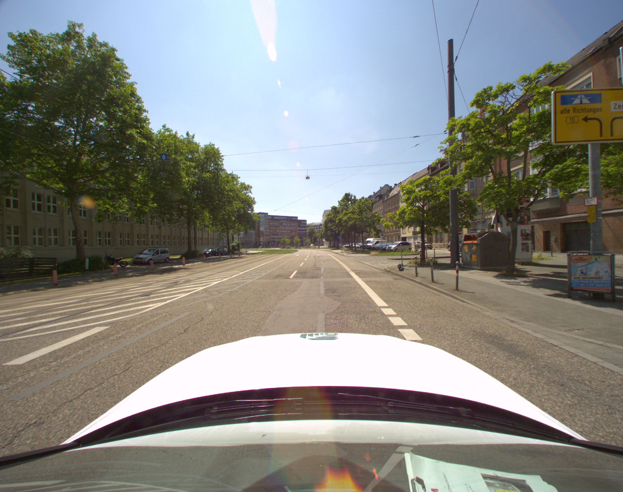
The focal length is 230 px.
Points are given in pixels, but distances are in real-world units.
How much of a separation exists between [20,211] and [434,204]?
36.6 metres

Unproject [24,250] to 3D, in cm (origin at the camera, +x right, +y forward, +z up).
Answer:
(-2448, 1958, -52)

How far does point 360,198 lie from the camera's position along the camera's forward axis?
36428mm

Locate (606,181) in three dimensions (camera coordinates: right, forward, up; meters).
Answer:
(11.66, 9.35, 2.48)

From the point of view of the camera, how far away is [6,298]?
7622 mm

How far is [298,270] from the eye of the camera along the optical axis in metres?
14.0

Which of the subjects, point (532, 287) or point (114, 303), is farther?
point (532, 287)

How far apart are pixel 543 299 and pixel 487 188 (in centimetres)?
474

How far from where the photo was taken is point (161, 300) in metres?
6.49

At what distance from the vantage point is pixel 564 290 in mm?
6395

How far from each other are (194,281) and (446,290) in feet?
32.5

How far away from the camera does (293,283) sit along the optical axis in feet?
30.9

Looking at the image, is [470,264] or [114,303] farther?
[470,264]

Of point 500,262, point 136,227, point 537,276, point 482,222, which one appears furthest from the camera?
point 136,227

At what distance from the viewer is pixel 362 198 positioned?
37.0 metres

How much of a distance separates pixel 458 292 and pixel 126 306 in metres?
9.12

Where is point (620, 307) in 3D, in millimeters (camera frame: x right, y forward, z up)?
(6400, 4895, -1308)

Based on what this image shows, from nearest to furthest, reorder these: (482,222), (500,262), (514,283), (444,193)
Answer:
(514,283), (500,262), (444,193), (482,222)

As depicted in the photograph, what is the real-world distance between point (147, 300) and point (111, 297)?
1.85 metres

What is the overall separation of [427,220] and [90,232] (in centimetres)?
3829

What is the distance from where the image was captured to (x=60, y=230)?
26.0 m

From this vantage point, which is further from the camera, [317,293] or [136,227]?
[136,227]

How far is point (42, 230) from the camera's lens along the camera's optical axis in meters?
24.4
